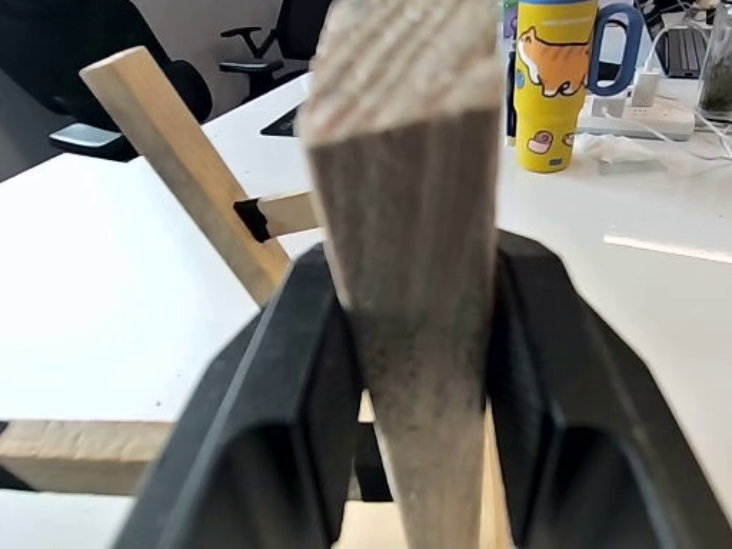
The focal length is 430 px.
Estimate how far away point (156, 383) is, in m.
0.34
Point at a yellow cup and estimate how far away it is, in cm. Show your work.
Location: (558, 77)
Edge pixels: (514, 73), (631, 79)
Size in the image = √((631 − 514)² + (79 − 73)²) = 117 px
Physical size ≈ 13.6 cm
Distance = focal length × physical size / size in the image = 430 × 13.6 / 117 = 50.0 cm
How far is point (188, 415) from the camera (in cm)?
5.7
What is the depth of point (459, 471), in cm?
8.8
